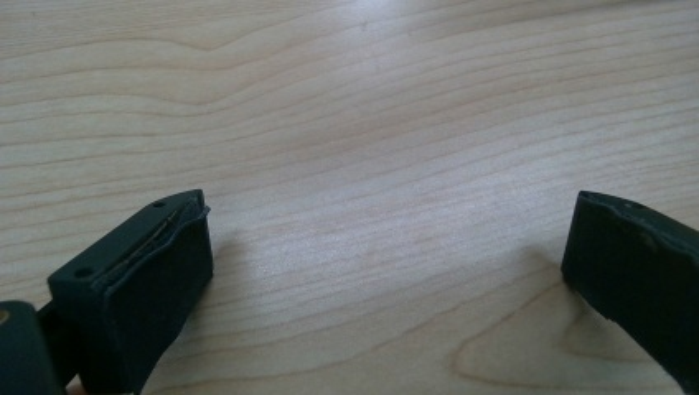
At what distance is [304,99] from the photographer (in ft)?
0.400

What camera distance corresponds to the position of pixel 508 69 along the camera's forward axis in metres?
0.126

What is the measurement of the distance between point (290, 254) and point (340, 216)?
18 millimetres

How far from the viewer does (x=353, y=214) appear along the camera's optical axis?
0.106 m

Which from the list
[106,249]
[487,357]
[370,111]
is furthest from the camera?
[370,111]

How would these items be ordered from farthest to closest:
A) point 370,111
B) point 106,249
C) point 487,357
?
point 370,111
point 487,357
point 106,249

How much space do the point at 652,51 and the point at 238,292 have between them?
164mm

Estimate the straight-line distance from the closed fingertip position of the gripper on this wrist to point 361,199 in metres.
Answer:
0.008

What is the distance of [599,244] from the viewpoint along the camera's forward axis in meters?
0.074

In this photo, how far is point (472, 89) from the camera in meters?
0.123

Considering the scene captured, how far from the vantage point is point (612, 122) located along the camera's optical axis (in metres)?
0.118

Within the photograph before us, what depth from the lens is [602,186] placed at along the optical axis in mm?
108

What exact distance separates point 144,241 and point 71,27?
0.410ft

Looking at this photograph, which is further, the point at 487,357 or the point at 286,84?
the point at 286,84

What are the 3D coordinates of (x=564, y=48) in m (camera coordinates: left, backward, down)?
(-0.079, -0.130, -0.055)

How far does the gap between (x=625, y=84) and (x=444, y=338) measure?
10.9 cm

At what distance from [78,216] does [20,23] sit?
0.301ft

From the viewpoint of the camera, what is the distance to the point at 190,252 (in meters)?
0.076

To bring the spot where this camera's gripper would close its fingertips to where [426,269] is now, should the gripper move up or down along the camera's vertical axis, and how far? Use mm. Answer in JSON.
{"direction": "down", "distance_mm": 18}

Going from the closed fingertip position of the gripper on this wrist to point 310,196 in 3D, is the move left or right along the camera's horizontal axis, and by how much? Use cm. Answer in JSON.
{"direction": "left", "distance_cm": 2.2}

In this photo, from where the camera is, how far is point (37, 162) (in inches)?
4.47

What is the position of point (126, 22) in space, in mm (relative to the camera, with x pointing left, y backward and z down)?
(87, -138, -68)

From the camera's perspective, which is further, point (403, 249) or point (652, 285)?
point (403, 249)

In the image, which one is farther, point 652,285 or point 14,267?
point 14,267

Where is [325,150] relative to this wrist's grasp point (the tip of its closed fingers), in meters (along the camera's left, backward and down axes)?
(0.018, -0.003, -0.017)

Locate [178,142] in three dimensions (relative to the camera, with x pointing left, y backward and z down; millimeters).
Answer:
(56, -116, -18)

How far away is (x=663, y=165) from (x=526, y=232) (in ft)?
0.171
